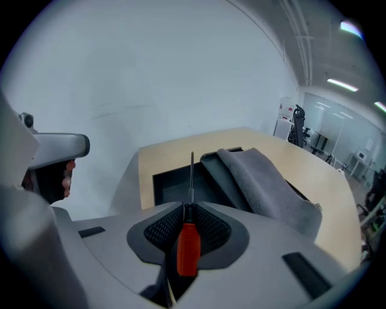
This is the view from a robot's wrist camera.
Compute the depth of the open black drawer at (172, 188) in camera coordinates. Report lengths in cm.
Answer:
Close to 23.6 centimeters.
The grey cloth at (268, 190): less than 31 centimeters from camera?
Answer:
Yes
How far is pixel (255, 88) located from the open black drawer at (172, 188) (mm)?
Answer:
Best guess: 1163 millimeters.
